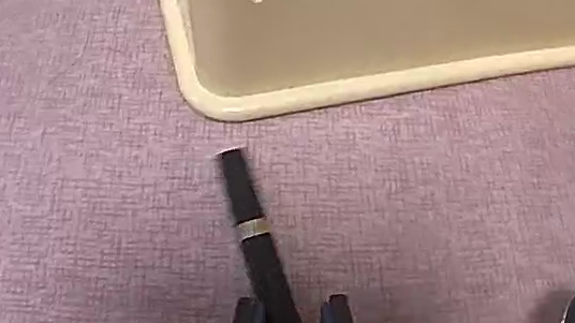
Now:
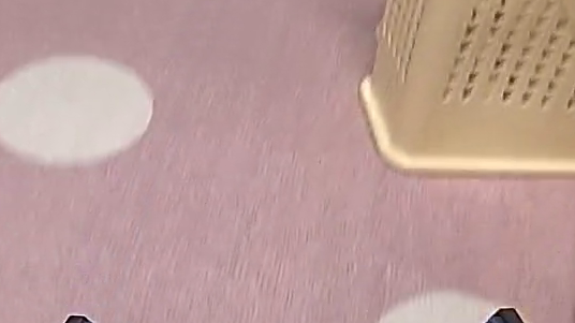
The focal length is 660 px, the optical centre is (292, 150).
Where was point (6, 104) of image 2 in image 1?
out of view
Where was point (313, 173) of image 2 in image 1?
[73, 155]
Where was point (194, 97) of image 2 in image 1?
out of view
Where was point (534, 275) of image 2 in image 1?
[456, 283]
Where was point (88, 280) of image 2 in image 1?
out of view
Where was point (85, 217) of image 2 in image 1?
out of view
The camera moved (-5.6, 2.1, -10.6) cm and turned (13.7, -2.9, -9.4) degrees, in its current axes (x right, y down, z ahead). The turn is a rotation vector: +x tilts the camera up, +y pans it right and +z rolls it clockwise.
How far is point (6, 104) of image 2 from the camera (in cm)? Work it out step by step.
In image 1: out of view, so can't triangulate
Depth ≈ 26.0 cm
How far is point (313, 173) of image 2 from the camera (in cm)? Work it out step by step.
In image 1: (73, 155)
Lens distortion: too large to triangulate
Depth ≈ 25.7 cm
